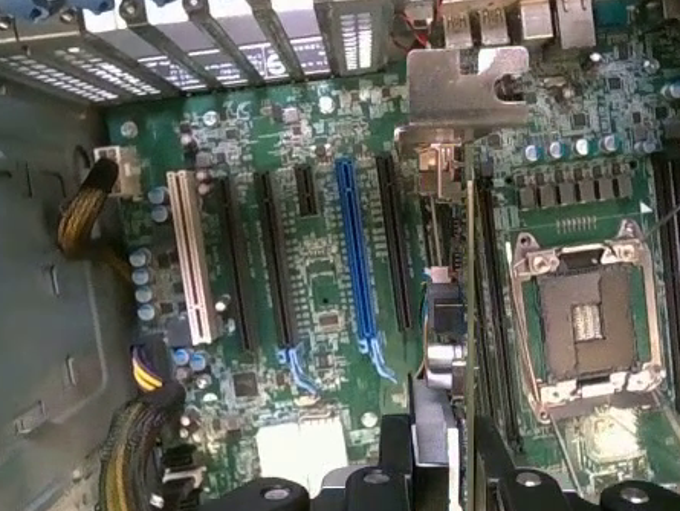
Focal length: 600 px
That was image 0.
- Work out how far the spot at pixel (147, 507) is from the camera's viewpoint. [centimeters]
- approximately 24.9 centimetres
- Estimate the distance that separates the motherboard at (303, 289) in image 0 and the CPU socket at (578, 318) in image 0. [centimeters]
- approximately 14.5 centimetres
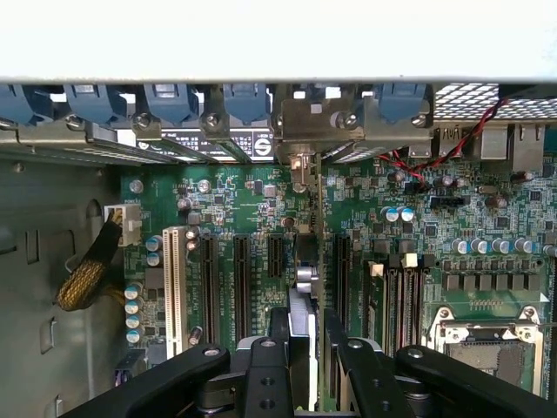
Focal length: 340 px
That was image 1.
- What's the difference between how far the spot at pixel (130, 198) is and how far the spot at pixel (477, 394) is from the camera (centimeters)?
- approximately 13.1 centimetres
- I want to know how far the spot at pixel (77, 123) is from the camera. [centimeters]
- approximately 9.9 centimetres
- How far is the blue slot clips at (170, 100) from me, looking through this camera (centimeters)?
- approximately 8.7 centimetres
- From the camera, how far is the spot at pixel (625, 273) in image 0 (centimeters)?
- approximately 30.3 centimetres
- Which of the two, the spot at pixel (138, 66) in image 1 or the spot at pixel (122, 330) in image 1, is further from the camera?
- the spot at pixel (122, 330) in image 1
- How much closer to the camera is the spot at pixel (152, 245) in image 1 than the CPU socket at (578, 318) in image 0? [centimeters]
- 9.8 centimetres
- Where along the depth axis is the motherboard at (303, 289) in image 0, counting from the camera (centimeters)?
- approximately 31.4 centimetres
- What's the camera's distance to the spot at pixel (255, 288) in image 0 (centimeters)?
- approximately 31.5 centimetres
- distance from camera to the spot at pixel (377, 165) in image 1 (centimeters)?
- approximately 21.1 centimetres
